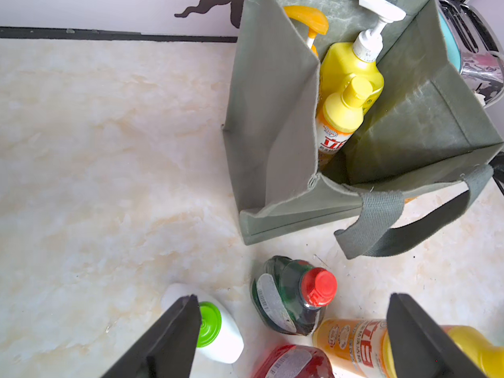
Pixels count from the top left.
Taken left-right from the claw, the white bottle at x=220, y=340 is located 0.059 m left.
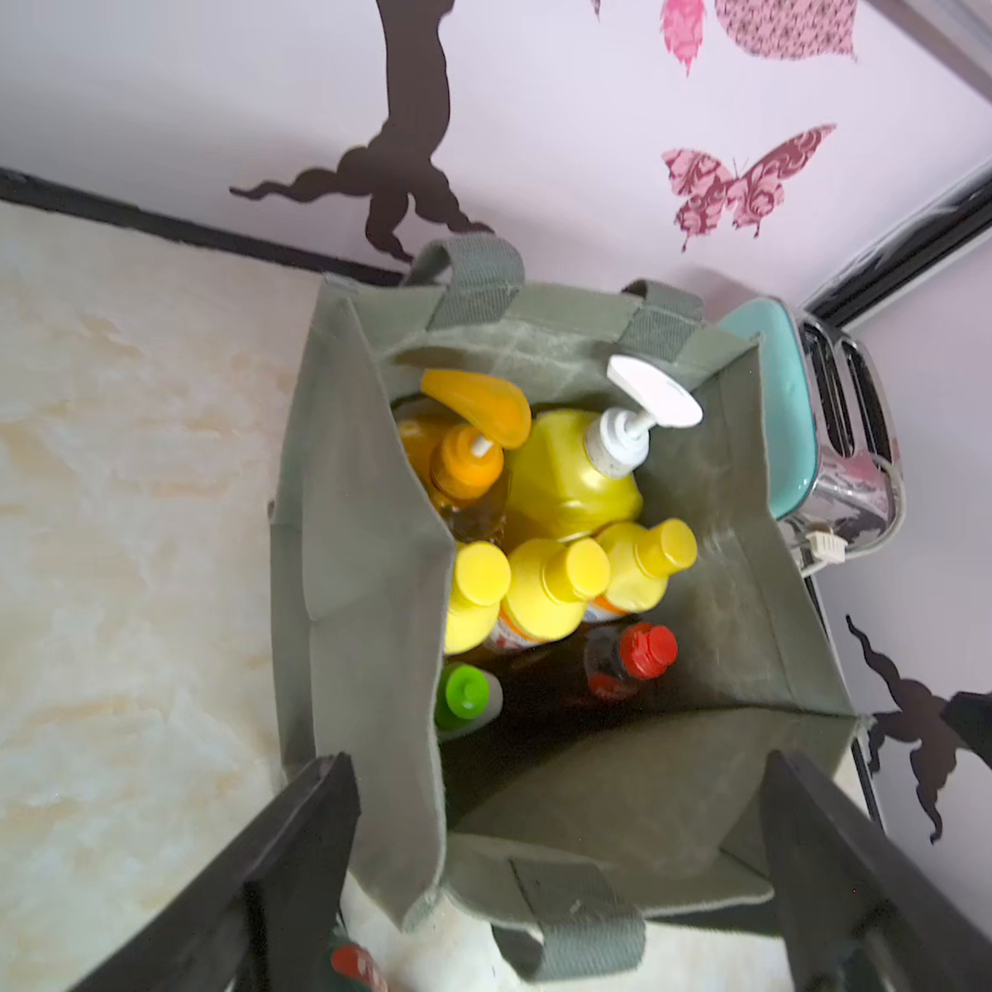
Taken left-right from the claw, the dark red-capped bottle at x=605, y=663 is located 0.033 m right.
